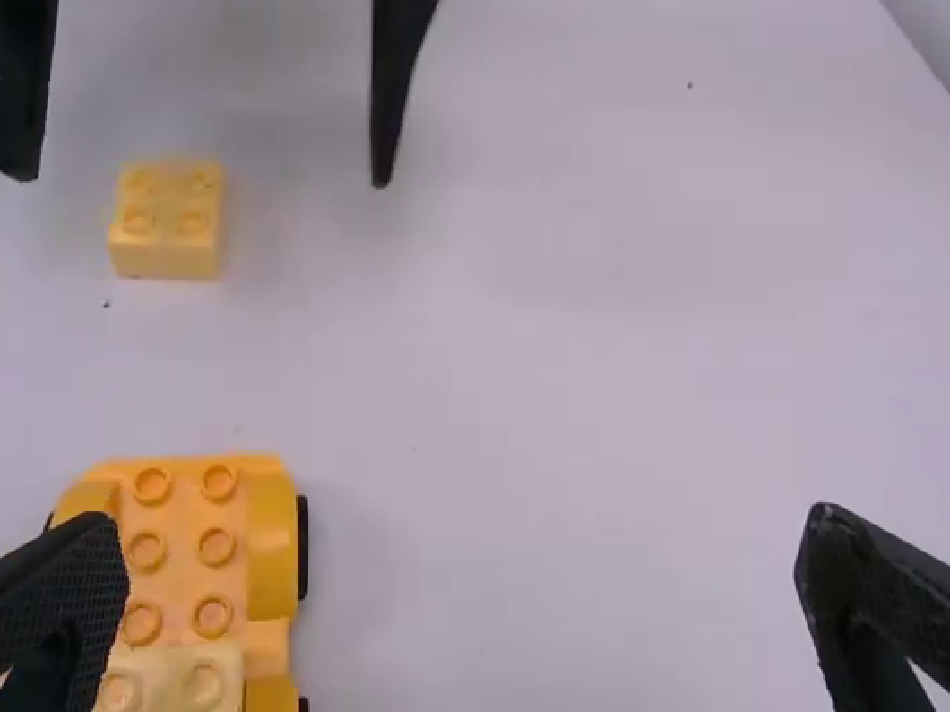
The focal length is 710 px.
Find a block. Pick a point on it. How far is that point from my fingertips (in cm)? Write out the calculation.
Where the fingertips would meet: pixel (459, 547), depth ≈ 9.5 cm
Block: pixel (167, 235), depth ≈ 21.8 cm
Ahead = object depth − fingertip depth = 21.8 − 9.5 = 12.3 cm
Right of the fingertips ≈ -9.0 cm
Down from the fingertips ≈ -5.2 cm
Distance = √(ahead² + right² + down²) = √(12.3² + (-9.0)² + (-5.2)²) = 16.1 cm
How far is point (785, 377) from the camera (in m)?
0.265
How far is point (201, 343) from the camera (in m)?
0.222
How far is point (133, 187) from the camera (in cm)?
22.4
